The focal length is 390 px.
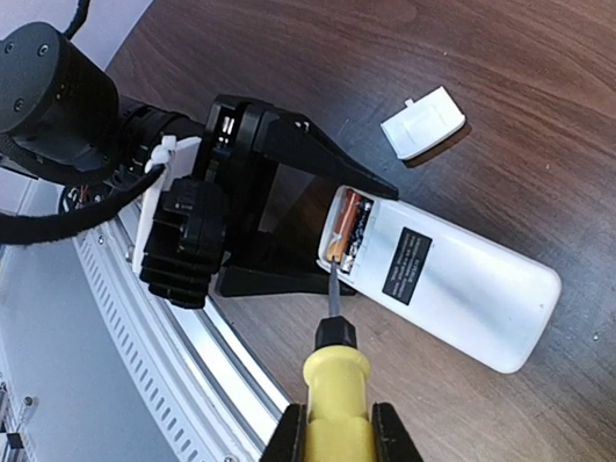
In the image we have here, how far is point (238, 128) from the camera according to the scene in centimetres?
19.0

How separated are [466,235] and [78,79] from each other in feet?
0.634

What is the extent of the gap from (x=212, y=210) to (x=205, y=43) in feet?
1.097

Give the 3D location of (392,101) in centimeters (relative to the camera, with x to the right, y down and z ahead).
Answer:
(5.7, -8.8, 25.3)

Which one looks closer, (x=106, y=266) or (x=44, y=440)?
(x=106, y=266)

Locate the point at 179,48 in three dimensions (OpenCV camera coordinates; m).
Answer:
(-0.155, -0.212, 0.413)

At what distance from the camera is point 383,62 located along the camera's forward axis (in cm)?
26.3

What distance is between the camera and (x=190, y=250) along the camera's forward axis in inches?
4.65

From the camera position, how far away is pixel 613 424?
145 mm

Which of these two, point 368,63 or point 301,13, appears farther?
point 301,13

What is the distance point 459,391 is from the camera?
195 millimetres

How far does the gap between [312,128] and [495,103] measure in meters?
0.118

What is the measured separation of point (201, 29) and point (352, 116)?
0.252 meters

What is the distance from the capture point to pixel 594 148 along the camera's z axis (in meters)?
0.178

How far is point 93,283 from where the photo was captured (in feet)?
1.308

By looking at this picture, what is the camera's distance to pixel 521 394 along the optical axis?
17.7cm
